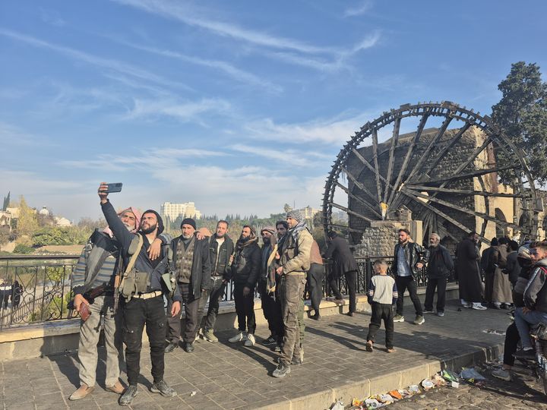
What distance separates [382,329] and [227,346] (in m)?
2.76

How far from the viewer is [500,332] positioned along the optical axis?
6.11 metres

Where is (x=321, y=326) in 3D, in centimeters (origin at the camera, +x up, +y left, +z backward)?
(-212, -84, -630)

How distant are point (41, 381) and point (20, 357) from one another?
936mm

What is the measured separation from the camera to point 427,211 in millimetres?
17875

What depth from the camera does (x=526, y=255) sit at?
4.39 metres

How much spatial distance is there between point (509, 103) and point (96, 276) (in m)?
27.3

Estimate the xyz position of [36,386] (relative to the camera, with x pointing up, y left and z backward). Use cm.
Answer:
(-181, 237, -363)

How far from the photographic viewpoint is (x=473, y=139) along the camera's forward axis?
17.2m

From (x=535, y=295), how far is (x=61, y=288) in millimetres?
6269

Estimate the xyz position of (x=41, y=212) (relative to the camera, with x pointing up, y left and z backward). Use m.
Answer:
(-1.52, 48.94, -76.56)

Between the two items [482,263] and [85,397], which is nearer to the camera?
[85,397]

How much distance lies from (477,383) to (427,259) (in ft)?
10.8

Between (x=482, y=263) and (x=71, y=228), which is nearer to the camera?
(x=482, y=263)

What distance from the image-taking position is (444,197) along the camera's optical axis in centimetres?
1753

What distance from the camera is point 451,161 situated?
1783 centimetres

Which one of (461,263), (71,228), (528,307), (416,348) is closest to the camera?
(528,307)

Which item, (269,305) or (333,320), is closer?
(269,305)

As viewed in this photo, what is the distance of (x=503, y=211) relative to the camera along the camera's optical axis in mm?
19000

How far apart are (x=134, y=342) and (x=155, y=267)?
0.69 meters

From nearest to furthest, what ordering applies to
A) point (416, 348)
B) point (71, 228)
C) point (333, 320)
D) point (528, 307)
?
point (528, 307)
point (416, 348)
point (333, 320)
point (71, 228)

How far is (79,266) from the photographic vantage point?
137 inches

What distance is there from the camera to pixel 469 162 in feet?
53.0
